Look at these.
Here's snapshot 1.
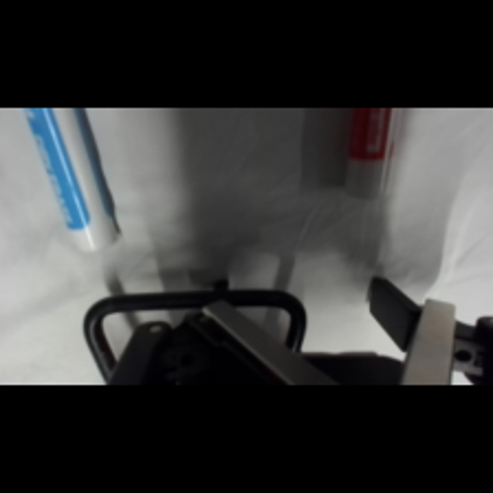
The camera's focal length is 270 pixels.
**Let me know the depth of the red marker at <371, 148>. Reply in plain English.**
The distance from the camera to the red marker at <371, 148> is 11 centimetres.

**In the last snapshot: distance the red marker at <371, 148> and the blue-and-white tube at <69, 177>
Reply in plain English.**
distance from the red marker at <371, 148> to the blue-and-white tube at <69, 177> is roughly 12 centimetres

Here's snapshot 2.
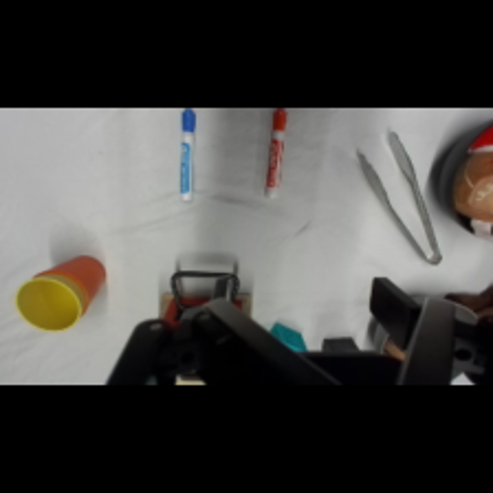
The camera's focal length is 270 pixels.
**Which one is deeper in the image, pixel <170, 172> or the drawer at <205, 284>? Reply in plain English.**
Given the drawer at <205, 284> and pixel <170, 172>, the farther one from the lens is the drawer at <205, 284>.

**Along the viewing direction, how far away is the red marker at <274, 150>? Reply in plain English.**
Along the camera's viewing axis, the red marker at <274, 150> is 39 centimetres out.

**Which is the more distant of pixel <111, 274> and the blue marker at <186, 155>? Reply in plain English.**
Comparing pixel <111, 274> with the blue marker at <186, 155>, the object at greater depth is pixel <111, 274>.

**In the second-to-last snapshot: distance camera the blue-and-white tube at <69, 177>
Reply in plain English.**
The photo places the blue-and-white tube at <69, 177> at a depth of 11 centimetres.

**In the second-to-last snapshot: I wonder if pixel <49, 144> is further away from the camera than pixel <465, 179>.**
No

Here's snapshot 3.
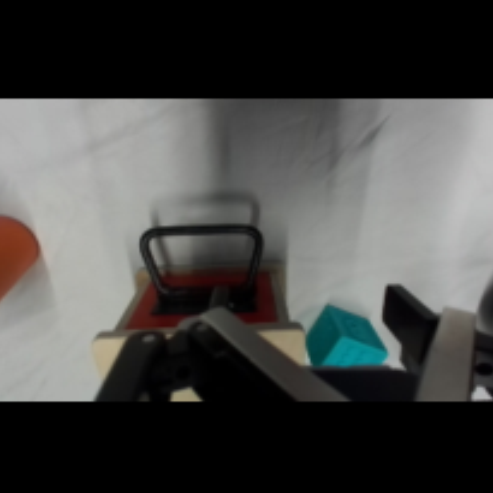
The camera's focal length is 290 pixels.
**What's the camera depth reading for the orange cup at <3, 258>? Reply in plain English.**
Relative to the camera, the orange cup at <3, 258> sits at a depth of 24 centimetres.

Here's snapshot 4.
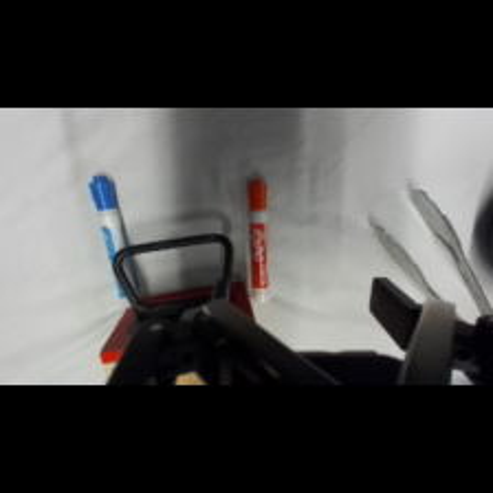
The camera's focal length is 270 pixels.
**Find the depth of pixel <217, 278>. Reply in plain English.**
Pixel <217, 278> has a depth from the camera of 28 centimetres.

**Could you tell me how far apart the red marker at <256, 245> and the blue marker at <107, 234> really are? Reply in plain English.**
Measured in 3D, the distance from the red marker at <256, 245> to the blue marker at <107, 234> is 14 centimetres.

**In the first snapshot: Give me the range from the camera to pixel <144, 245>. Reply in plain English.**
Looking through the camera, pixel <144, 245> is about 14 centimetres away.

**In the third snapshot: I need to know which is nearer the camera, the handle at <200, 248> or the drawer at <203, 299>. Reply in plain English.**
Comparing how far the handle at <200, 248> and the drawer at <203, 299> are from the camera, the nearer is the drawer.

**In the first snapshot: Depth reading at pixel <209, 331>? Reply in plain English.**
The camera depth at pixel <209, 331> is 10 centimetres.

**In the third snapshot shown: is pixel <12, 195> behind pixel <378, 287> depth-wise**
No

